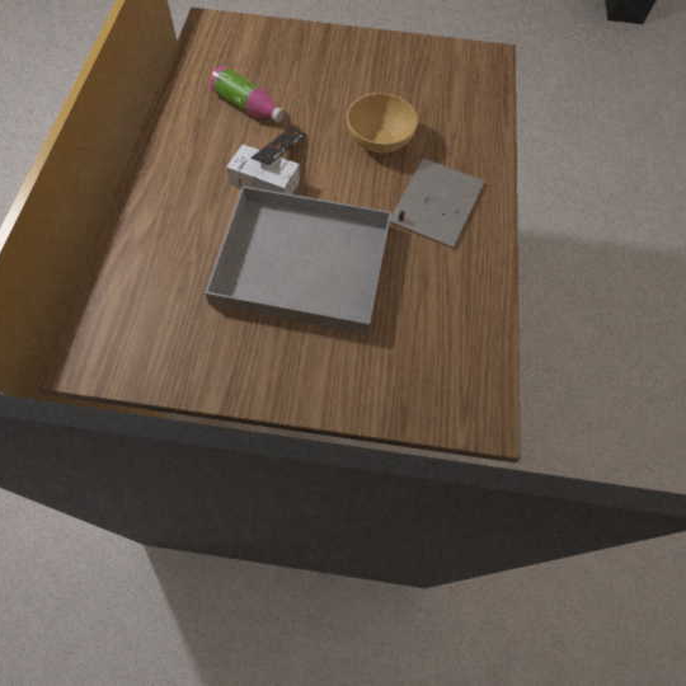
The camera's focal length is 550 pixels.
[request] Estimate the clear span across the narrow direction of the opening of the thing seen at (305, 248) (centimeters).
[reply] 26.8 centimetres
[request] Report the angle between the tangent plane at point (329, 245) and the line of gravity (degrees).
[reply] 90°
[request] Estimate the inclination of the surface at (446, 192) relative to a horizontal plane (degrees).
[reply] 0°
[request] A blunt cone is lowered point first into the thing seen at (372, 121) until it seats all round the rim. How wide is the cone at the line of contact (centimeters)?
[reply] 15.6 centimetres
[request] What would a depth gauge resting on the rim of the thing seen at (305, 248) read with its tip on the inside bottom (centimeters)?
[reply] 4.2 centimetres
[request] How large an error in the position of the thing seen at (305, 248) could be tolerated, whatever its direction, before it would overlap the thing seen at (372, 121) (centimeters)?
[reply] 16.6 centimetres
